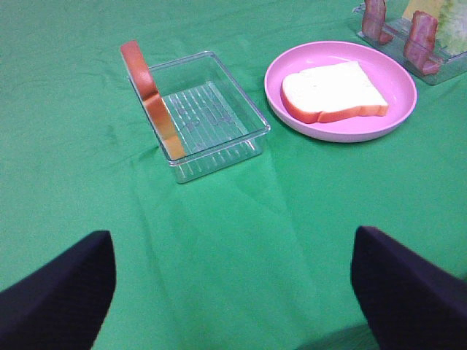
how much left or right till im lined up with the bread at <325, 94> -> 0.137 metres right or so.
How far forward of the tool tip is the bread at <325, 94>, along the tool axis? -> Something like 0.406 metres.
